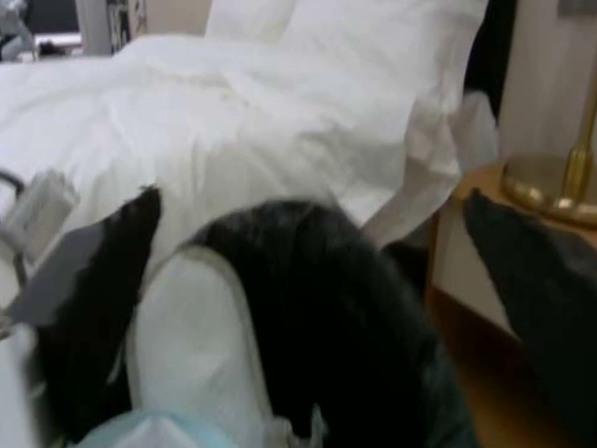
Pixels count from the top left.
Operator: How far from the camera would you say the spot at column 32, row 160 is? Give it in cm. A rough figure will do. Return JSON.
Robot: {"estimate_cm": 48}
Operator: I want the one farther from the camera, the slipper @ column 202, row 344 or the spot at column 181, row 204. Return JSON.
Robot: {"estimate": "spot at column 181, row 204"}
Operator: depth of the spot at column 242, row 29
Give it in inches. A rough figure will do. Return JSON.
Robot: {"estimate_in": 58}
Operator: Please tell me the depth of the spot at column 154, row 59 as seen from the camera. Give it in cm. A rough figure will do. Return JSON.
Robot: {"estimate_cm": 118}
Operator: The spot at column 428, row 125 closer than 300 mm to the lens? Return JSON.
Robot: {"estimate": false}
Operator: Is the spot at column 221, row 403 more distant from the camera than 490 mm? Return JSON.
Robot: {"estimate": false}
